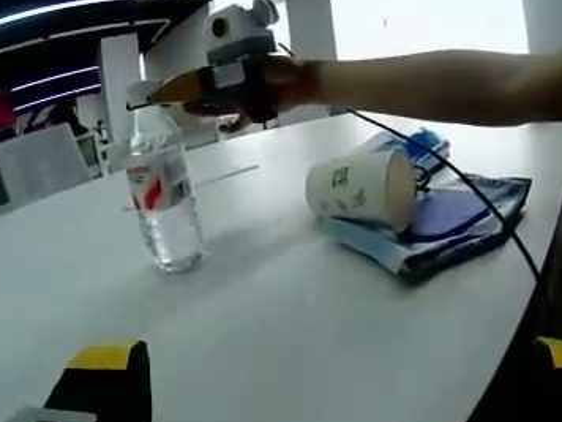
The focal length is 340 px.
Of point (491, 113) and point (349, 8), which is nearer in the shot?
point (491, 113)

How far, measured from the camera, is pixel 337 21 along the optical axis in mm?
2833

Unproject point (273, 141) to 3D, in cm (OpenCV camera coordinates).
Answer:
(-2.5, -21.2, 102.1)

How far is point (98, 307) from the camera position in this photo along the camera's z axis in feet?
0.884

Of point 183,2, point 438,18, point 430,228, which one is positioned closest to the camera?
point 430,228

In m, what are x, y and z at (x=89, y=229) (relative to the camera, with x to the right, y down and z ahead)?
(-0.326, 0.036, 0.498)

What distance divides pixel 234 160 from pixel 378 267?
0.625 metres

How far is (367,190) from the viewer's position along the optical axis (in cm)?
25.6

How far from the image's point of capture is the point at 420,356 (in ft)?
0.529

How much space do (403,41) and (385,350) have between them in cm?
286.2

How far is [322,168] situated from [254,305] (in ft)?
0.461

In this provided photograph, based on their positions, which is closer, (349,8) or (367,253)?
(367,253)

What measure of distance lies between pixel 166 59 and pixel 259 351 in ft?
22.214

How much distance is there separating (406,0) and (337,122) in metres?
1.882

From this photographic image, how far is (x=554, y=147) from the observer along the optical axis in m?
0.489

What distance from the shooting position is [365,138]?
0.839 m

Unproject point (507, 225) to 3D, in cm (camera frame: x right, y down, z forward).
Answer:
(20.3, 1.6, 25.4)

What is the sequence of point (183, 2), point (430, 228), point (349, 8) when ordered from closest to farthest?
point (430, 228) → point (349, 8) → point (183, 2)

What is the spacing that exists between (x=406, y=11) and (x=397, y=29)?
0.182 metres

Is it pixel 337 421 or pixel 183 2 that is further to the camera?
pixel 183 2

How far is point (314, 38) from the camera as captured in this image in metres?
3.093

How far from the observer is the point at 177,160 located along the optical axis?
29.0 cm

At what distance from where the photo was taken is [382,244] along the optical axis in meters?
0.246
